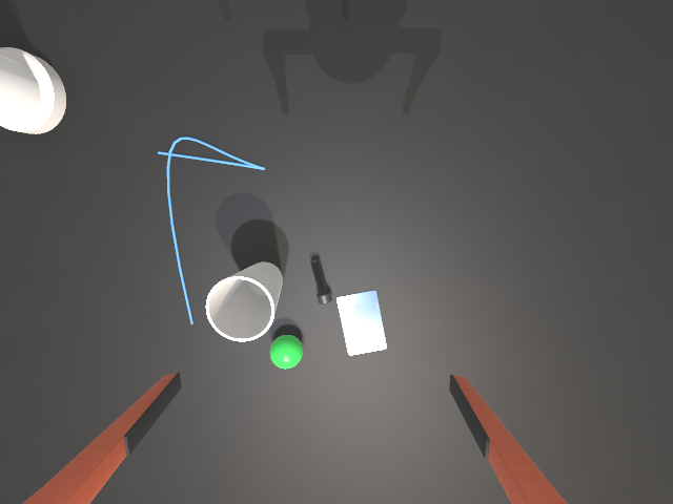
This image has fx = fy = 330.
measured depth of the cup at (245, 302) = 15.6 in
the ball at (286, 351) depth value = 16.0 in
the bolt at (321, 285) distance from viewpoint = 16.5 in
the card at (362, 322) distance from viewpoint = 17.4 in
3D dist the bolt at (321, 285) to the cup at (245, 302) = 3.8 in
